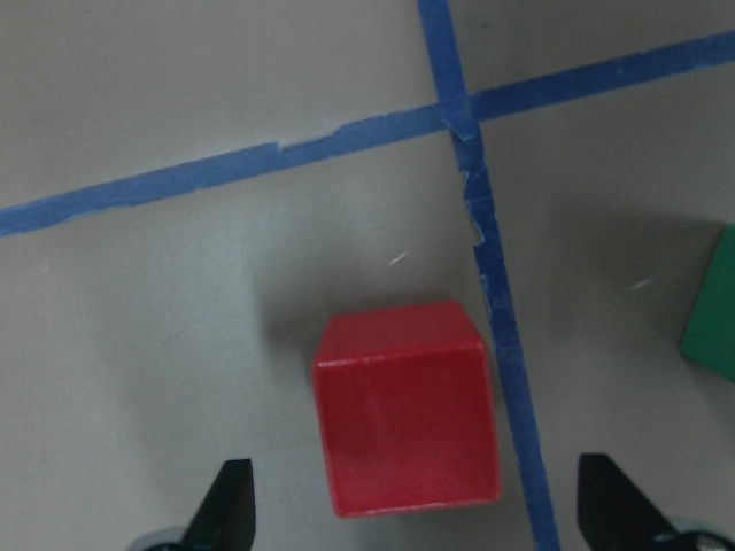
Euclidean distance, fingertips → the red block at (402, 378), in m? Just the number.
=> 0.035
